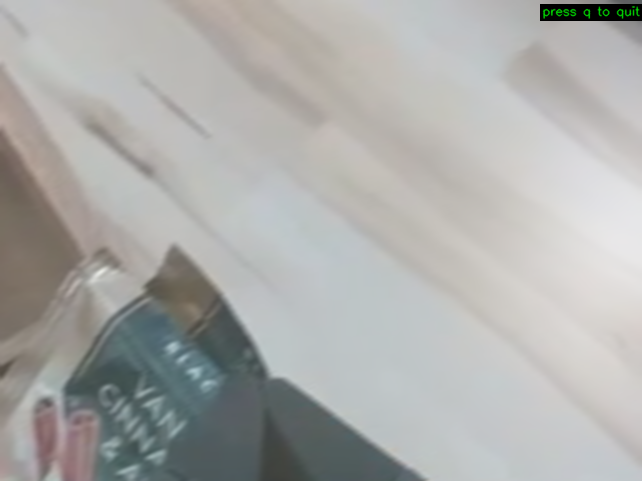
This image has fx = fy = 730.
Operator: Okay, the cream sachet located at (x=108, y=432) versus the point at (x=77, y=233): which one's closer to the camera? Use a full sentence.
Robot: Between the cream sachet located at (x=108, y=432) and the point at (x=77, y=233), the one more in the foreground is the cream sachet located at (x=108, y=432).
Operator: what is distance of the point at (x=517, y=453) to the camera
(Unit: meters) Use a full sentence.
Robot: The estimated depth of the point at (x=517, y=453) from the camera is 0.187 meters.
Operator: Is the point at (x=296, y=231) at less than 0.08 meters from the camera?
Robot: no
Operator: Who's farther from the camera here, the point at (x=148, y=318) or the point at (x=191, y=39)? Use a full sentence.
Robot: Of the point at (x=148, y=318) and the point at (x=191, y=39), the one farther from the camera is the point at (x=191, y=39).
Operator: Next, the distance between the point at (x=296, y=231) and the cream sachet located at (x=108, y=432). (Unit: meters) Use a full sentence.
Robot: The distance from the point at (x=296, y=231) to the cream sachet located at (x=108, y=432) is 0.097 meters.
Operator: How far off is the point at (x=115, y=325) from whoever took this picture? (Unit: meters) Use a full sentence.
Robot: The point at (x=115, y=325) is at a depth of 0.120 meters.
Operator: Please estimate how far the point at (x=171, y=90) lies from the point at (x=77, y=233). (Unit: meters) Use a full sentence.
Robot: A string stretched from the point at (x=171, y=90) to the point at (x=77, y=233) would measure 0.088 meters.
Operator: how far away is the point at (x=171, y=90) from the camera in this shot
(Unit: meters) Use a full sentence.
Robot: The point at (x=171, y=90) sits 0.217 meters from the camera.
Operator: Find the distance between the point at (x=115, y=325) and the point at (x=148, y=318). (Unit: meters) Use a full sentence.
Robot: A string stretched from the point at (x=115, y=325) to the point at (x=148, y=318) would measure 0.006 meters.
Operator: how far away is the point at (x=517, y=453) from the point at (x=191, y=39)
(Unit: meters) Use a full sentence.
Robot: From the point at (x=191, y=39) to the point at (x=517, y=453) it is 0.150 meters.
